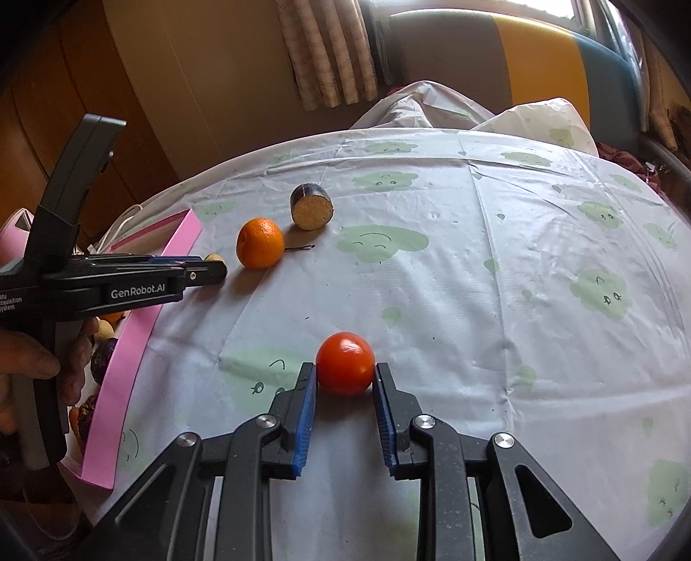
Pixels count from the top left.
what is distance of point column 449, row 474 to the camera
Roughly is fine.
5 centimetres
Can you tell how far point column 315, row 217 is from the camera? Roughly is fine.
21 centimetres
how far away is point column 326, row 344 from point column 315, row 217
Roughly is fine.
13 centimetres
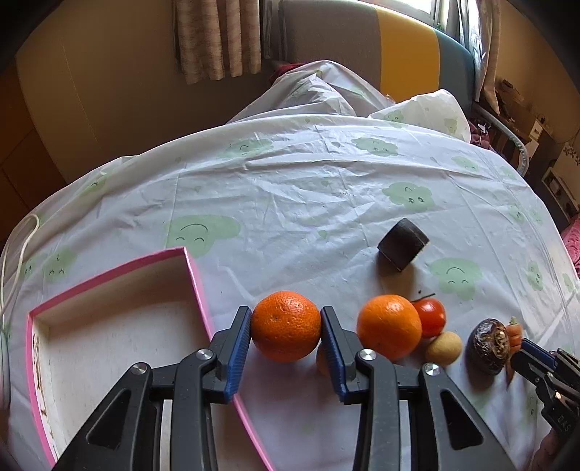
what is distance of point column 309, row 406 to the camera
Roughly is fine.
11 centimetres
Can you tell how far point column 402, row 302 is from the camera? Roughly is fine.
11 centimetres
how far away is point column 299, row 216 from point column 153, row 276
Roughly is fine.
12 centimetres
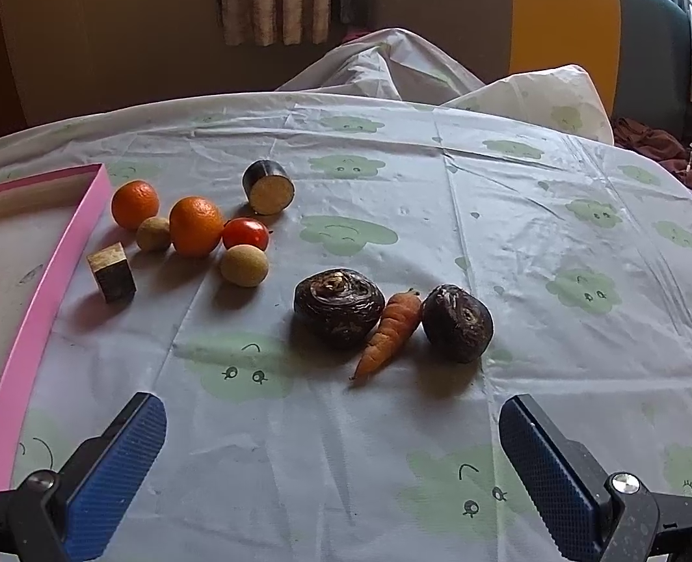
what is distance of point column 408, row 214 to the camera
Roughly is fine.
30 centimetres
Can you tell how far point column 279, row 312 is from the camera? Roughly is fine.
23 centimetres
how far away is point column 588, row 195 from point column 367, row 252
Roughly is fine.
25 centimetres
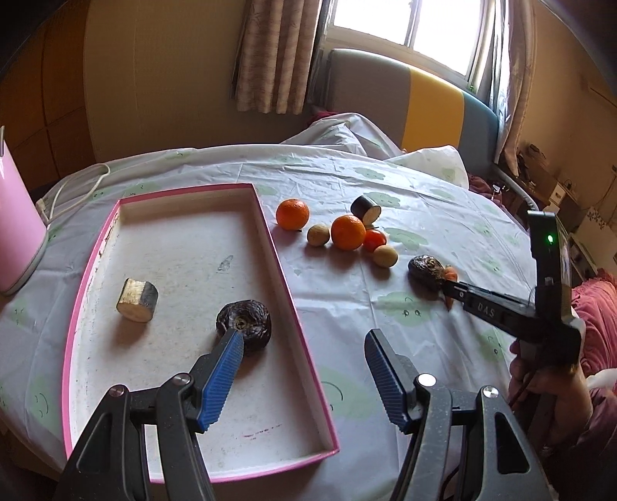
what is distance of point column 147, row 134 to the camera
Roughly is fine.
101 centimetres
Can you tell how far point column 239, row 124 is from the camera? Roughly is fine.
105 centimetres
how far away is point column 462, row 275 from point column 378, row 251
Roughly is fine.
14 centimetres
